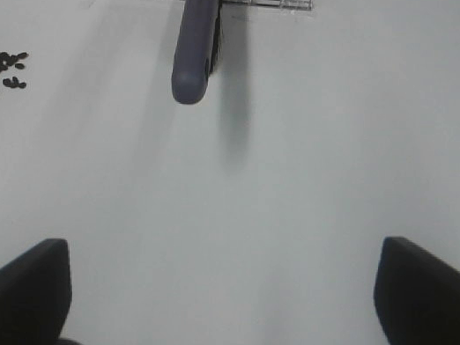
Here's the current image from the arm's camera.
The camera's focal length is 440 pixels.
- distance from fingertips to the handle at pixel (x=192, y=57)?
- Roughly 243 mm.
